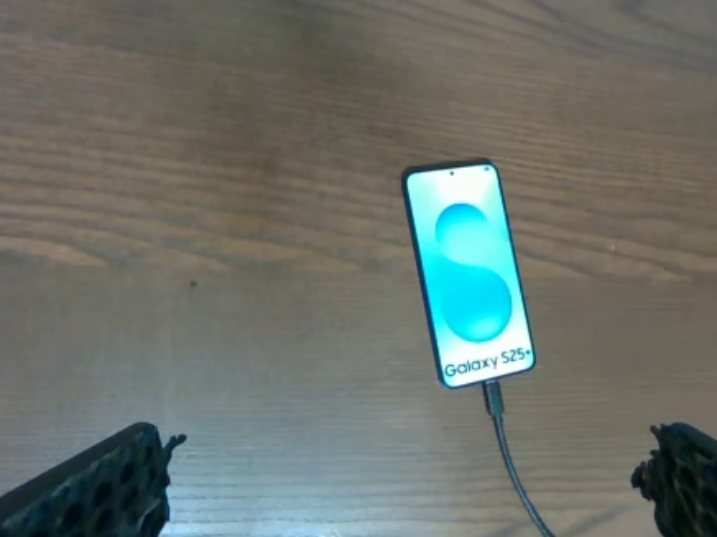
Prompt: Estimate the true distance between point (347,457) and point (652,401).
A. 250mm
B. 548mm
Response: A. 250mm

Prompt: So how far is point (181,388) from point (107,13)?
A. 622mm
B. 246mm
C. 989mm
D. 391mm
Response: B. 246mm

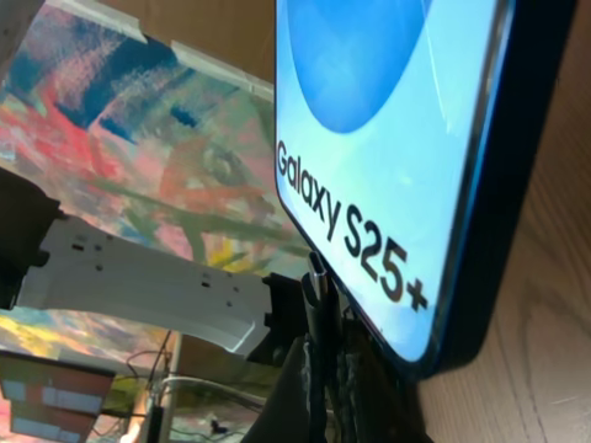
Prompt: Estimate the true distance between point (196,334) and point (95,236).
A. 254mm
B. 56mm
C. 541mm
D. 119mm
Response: D. 119mm

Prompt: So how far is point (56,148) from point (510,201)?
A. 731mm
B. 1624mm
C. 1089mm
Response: C. 1089mm

